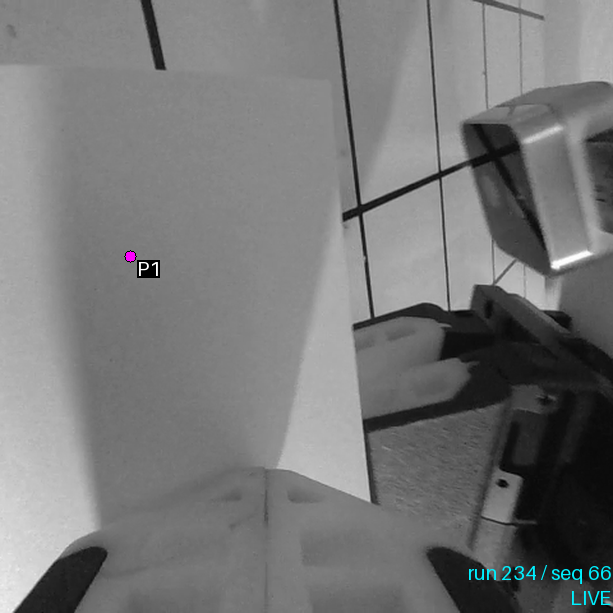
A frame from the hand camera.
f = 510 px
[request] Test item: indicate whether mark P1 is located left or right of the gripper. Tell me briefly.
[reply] Going by the photo, left.
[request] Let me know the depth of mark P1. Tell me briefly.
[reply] About 3.1 inches.
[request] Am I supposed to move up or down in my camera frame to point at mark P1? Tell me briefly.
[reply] I'd say up.
